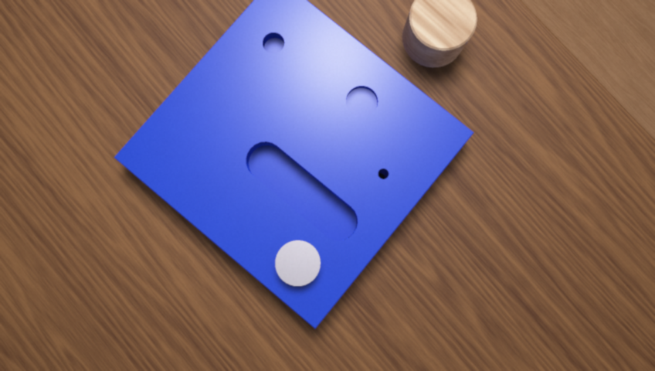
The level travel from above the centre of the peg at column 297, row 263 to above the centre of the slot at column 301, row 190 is 45 millimeters.
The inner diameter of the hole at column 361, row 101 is 21 millimeters.
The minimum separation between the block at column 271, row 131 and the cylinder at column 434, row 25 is 21 millimeters.
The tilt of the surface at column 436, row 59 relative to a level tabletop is 90°.
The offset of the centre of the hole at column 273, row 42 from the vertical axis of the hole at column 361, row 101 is 70 millimeters.
